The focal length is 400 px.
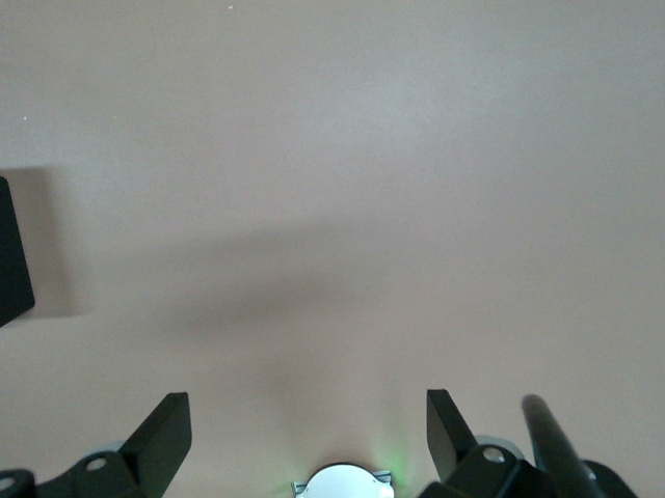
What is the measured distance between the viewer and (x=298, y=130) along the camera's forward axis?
61.0 centimetres

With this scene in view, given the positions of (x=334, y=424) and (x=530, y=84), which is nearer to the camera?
(x=530, y=84)

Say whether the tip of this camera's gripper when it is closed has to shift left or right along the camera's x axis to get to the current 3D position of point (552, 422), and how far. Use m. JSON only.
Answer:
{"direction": "right", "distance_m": 0.108}

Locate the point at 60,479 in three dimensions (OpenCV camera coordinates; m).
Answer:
(-0.072, 0.061, 0.105)

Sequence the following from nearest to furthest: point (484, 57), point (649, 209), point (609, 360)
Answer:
point (484, 57) < point (649, 209) < point (609, 360)

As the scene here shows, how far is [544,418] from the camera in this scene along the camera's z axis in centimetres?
19.7

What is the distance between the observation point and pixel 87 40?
0.58 metres

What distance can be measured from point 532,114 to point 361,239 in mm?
320

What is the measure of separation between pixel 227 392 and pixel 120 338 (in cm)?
20.6

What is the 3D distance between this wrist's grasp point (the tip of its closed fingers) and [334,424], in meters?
0.61

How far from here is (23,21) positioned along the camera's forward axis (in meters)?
0.58

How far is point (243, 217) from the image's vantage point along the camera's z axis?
2.101 ft

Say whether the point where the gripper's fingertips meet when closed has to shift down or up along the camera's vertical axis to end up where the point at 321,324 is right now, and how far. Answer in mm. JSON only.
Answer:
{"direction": "down", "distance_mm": 64}

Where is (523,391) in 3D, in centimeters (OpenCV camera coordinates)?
(33.0, 24.8, 70.1)

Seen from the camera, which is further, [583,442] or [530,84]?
[583,442]

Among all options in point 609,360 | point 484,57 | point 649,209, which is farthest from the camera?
point 609,360

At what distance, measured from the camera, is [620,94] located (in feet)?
1.94

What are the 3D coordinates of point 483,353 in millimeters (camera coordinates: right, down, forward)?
(254, 176, 686)

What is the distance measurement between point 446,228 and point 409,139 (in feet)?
0.50

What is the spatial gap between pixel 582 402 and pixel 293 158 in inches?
25.72

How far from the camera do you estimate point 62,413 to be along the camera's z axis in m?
0.72

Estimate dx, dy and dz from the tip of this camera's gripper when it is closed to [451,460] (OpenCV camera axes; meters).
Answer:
(0.045, 0.002, -0.046)

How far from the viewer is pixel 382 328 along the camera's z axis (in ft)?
2.23

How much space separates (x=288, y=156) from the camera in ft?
2.03

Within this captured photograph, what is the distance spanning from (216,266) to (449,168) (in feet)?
1.32

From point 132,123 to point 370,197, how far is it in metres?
0.38
